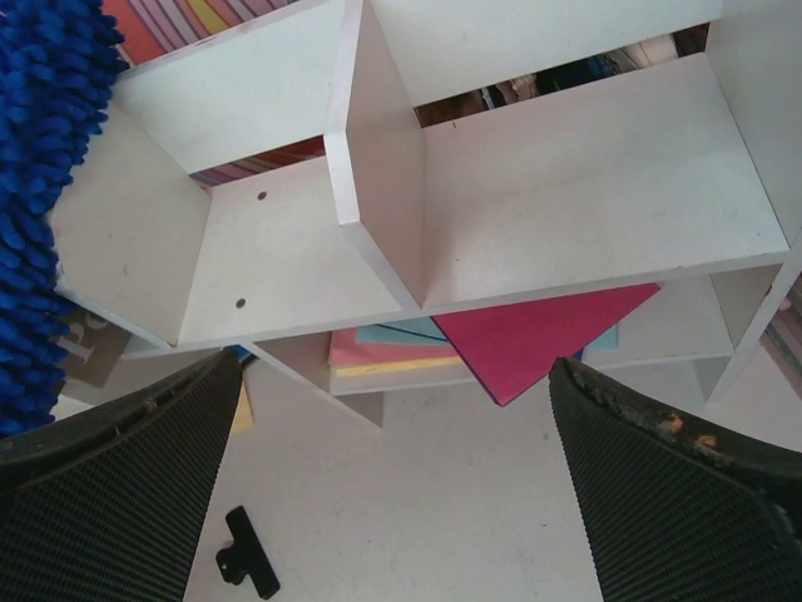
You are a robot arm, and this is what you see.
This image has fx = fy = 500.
> Along the gripper's forward direction, how far do the fingertips have left to the divider @ x=374, y=138? Tell me briefly.
Along the gripper's pointing direction, the divider @ x=374, y=138 lies ahead of the fingertips by 13.9 cm.
> Should you shift left or right to be lined up with the divider @ x=374, y=138? Tell me briefly.
The divider @ x=374, y=138 is positioned to the gripper's left.
